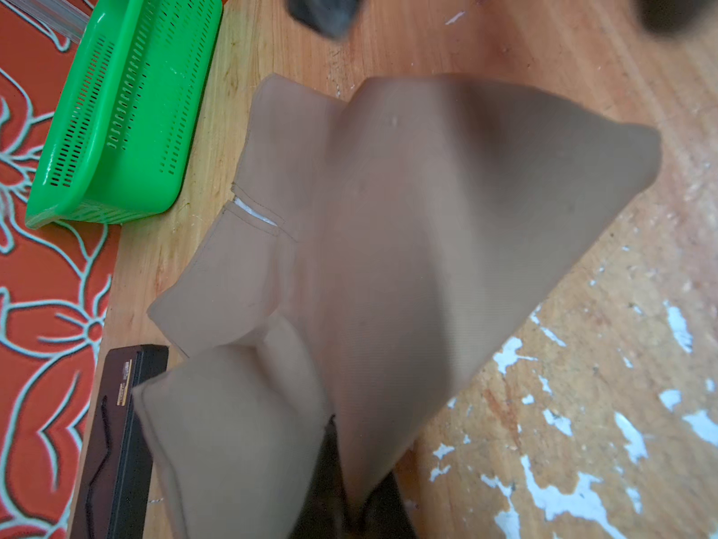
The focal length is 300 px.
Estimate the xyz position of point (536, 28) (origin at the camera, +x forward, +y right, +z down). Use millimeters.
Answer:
(157, 95, -120)

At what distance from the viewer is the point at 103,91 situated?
27.8cm

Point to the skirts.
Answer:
(391, 233)

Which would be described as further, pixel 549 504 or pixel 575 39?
pixel 575 39

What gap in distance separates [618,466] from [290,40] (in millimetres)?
375

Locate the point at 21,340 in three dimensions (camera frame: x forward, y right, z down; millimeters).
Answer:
(381, -421, 82)

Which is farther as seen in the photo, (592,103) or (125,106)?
(125,106)

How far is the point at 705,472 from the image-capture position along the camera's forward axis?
0.320 ft

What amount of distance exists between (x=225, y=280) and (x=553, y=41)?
27.8 centimetres

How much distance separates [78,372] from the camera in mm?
415

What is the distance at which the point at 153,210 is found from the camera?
362 millimetres

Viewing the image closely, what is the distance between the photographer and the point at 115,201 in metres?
0.319

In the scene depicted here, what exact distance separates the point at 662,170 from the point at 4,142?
2.236 feet

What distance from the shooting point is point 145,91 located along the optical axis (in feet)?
1.045

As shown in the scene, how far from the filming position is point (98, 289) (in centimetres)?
45.4

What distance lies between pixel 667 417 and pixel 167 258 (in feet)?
1.368

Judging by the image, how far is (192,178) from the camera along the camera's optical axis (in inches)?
14.20

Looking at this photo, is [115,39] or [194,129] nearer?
[194,129]
